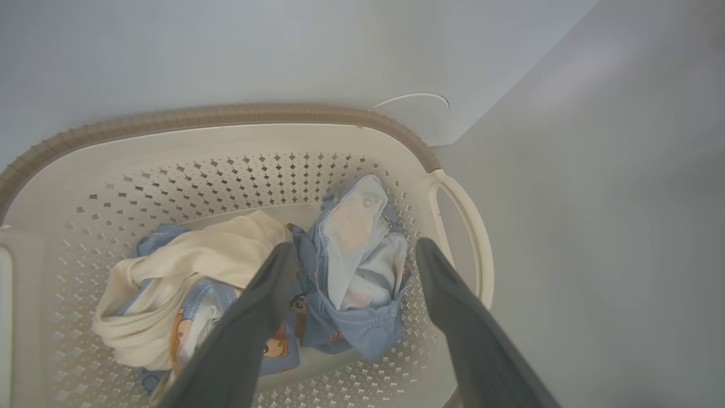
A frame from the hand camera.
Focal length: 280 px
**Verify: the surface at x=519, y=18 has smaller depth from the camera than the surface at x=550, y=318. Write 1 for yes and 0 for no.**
1

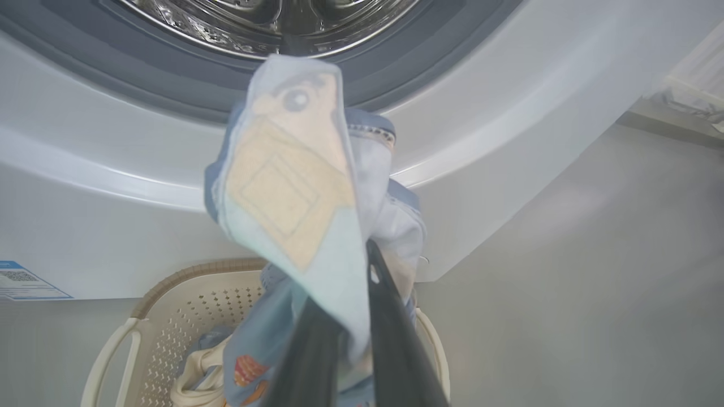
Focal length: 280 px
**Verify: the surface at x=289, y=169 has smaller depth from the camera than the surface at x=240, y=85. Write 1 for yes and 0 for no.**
1

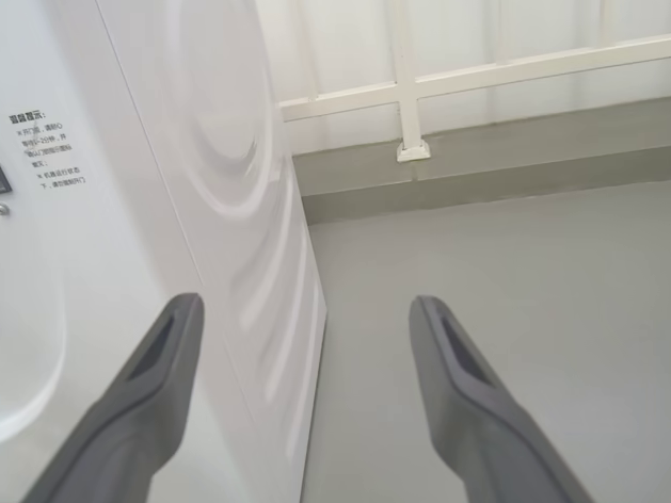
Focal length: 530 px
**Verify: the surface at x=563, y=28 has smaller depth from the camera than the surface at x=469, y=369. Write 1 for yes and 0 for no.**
0

